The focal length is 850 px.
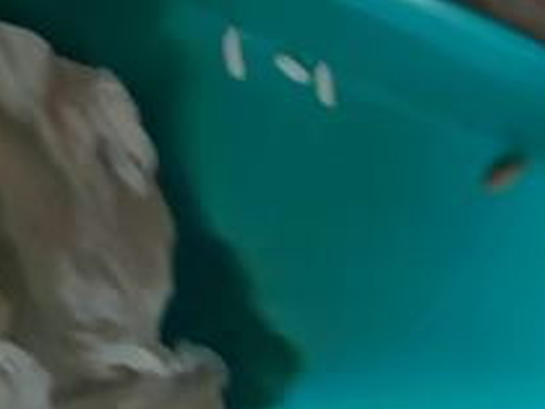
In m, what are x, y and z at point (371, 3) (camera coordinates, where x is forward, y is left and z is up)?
(0.109, -0.011, 0.024)

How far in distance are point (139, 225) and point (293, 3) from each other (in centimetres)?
3.4

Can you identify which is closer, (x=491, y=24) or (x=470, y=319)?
(x=491, y=24)

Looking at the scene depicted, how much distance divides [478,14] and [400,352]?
0.183 ft

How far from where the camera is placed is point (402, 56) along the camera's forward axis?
114 millimetres

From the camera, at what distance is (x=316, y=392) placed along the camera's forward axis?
14.5 cm

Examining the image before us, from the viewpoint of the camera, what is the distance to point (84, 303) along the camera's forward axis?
99mm

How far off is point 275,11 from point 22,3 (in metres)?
0.033

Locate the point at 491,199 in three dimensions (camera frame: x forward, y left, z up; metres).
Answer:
(0.128, -0.030, 0.000)

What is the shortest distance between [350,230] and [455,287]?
0.76 inches

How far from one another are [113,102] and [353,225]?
0.045 m

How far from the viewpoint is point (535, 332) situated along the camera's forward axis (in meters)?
0.140

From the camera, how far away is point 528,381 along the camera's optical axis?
0.477 ft

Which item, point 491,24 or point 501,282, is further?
point 501,282

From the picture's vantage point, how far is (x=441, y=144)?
0.123m

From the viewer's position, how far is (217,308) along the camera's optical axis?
13.6cm

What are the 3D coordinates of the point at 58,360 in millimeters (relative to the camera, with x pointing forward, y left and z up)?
(104, 27, -20)

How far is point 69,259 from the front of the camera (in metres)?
0.098

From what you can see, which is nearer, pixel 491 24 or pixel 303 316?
pixel 491 24

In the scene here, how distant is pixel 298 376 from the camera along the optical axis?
14.3 centimetres
